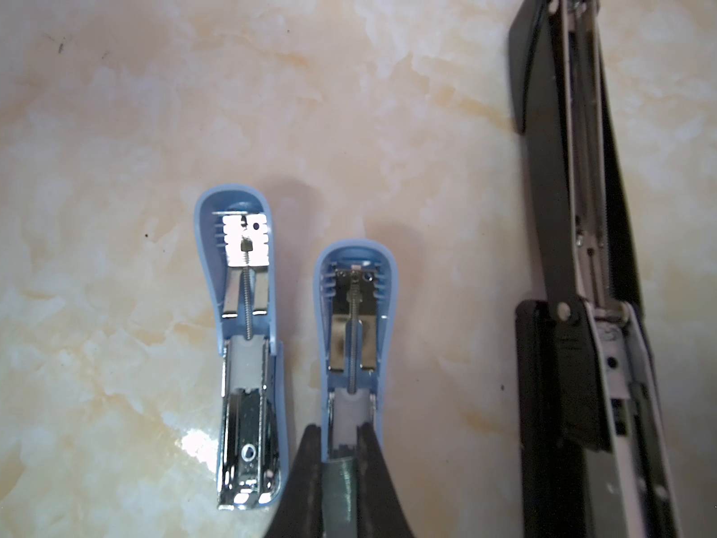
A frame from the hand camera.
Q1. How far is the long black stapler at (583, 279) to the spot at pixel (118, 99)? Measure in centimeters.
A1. 22

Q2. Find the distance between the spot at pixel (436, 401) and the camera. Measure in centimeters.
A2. 13

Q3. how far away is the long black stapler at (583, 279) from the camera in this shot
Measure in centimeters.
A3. 11

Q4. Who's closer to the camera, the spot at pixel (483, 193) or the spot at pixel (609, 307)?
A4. spot at pixel (609, 307)

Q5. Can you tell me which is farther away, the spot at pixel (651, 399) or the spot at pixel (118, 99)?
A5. spot at pixel (118, 99)

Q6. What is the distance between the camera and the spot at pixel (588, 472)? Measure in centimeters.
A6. 10

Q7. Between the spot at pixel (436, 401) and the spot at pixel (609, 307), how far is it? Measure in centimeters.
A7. 7

